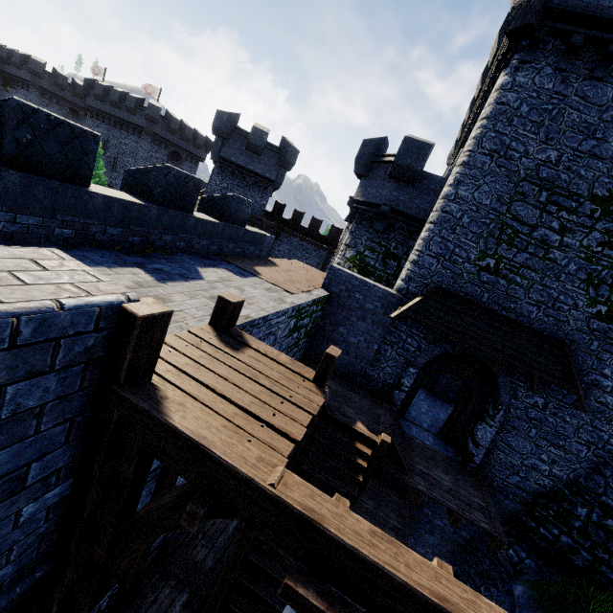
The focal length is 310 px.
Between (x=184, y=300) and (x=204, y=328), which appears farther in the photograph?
(x=184, y=300)

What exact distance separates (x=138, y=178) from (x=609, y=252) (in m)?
13.6

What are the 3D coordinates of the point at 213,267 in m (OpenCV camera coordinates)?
(-2.54, -1.05, 8.33)

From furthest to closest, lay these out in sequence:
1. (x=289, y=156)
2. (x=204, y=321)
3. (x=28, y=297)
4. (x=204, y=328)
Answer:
(x=289, y=156)
(x=204, y=321)
(x=204, y=328)
(x=28, y=297)

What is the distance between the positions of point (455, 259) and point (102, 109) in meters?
45.6

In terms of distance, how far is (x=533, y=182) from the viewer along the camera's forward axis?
9.82 m

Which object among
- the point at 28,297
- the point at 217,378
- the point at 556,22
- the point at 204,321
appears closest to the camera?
the point at 28,297

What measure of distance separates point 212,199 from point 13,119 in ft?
19.7

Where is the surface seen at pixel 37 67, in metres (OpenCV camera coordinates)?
(-34.62, -30.80, 39.50)

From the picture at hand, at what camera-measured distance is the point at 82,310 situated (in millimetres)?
1915

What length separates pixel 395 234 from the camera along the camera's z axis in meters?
15.9

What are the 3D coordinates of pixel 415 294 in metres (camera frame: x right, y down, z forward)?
(4.01, -0.44, 11.30)

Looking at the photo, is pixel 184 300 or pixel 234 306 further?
pixel 184 300

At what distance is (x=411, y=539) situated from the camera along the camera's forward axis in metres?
12.3

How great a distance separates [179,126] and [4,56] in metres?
25.6

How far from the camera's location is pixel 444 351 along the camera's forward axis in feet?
36.4

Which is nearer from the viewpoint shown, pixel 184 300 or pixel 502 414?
pixel 184 300

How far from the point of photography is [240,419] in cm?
284

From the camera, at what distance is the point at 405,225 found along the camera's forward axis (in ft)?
51.5

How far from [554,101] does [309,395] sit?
12.0 metres

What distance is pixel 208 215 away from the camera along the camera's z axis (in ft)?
33.6

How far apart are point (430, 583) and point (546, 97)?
13.0 meters

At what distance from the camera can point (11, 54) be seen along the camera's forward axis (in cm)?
4041
